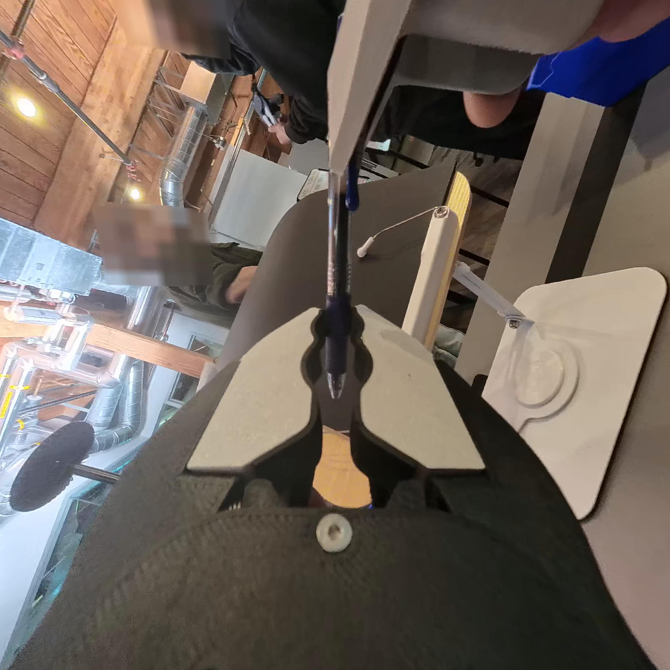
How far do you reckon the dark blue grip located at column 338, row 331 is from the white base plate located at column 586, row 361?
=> 10.6 inches.
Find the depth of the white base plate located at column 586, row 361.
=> 10.3 inches.
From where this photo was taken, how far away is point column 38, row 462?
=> 50.2 inches.
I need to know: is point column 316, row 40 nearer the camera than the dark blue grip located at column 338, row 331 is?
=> No.
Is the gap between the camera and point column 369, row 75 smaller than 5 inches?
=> Yes.
